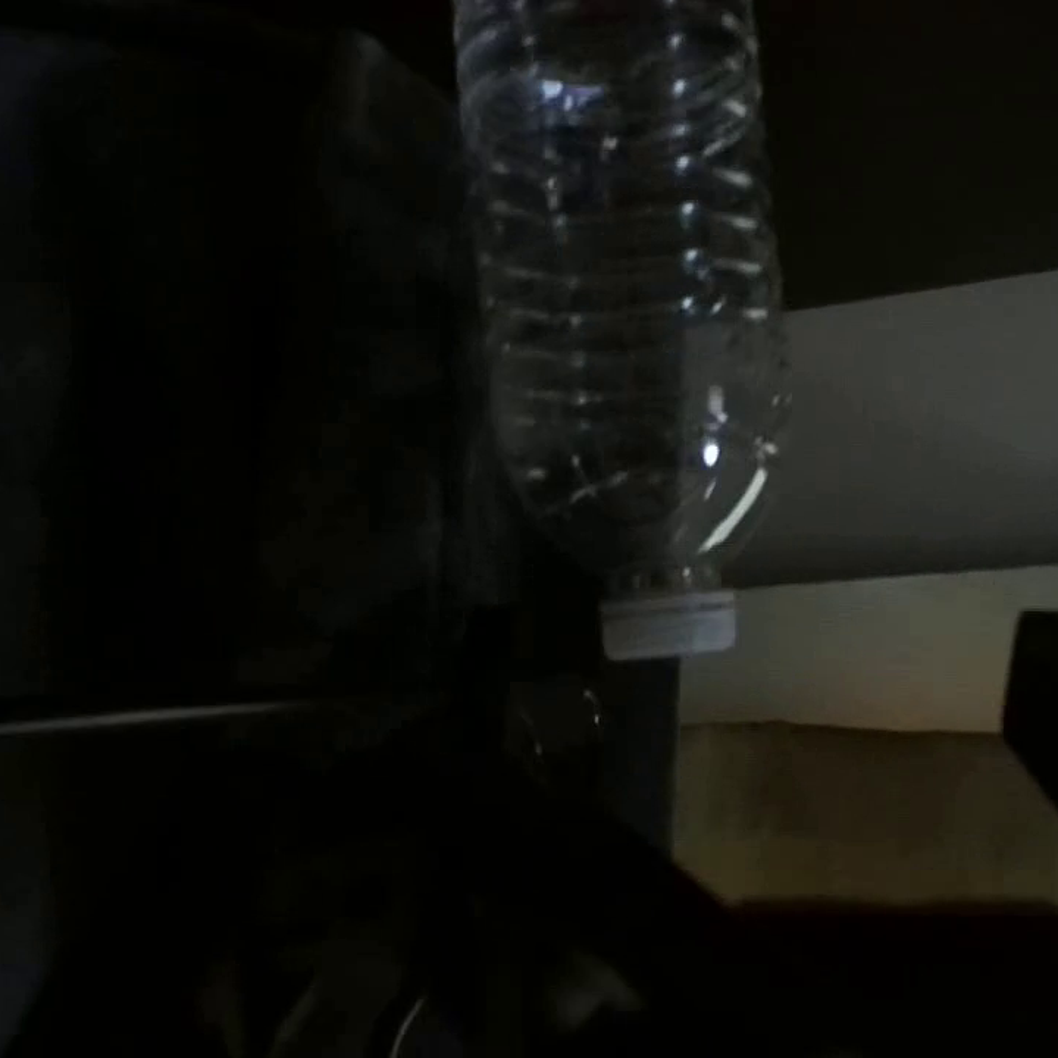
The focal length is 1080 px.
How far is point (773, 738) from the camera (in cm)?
71.7
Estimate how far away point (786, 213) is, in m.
0.494
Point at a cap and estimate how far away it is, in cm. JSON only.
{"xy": [669, 625], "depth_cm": 20.9}
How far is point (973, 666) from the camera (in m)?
0.746
